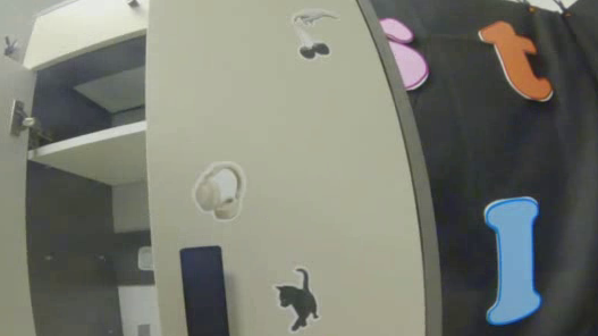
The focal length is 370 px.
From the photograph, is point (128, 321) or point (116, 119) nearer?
point (128, 321)

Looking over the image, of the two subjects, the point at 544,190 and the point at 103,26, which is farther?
the point at 544,190

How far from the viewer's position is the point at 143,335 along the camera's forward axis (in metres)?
0.58

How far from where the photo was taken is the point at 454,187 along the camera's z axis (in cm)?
74.0

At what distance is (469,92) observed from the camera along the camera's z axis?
0.78m

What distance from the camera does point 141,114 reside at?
0.70 meters

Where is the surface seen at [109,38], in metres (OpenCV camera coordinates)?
(-0.251, -0.223, 0.438)

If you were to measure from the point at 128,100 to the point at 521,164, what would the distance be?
2.820 feet

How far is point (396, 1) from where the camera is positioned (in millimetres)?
853

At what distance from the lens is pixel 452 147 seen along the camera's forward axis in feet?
2.49

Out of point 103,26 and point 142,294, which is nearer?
point 103,26

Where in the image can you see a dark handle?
(208, 329)

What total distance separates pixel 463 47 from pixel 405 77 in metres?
0.21

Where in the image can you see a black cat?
(297, 297)

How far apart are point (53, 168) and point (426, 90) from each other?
29.91 inches

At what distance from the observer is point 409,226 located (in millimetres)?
334

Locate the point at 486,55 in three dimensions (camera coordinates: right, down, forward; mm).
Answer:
(483, -343, 806)

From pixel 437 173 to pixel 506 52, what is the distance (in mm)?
451

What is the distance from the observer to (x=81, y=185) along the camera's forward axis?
53.3cm
